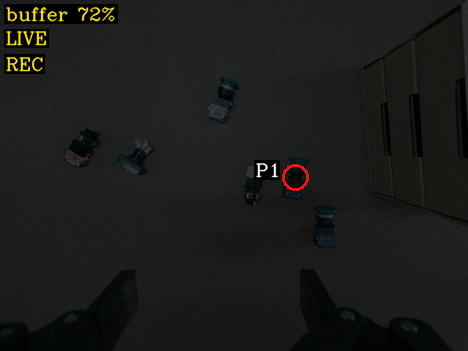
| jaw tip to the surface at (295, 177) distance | 0.411 metres. |
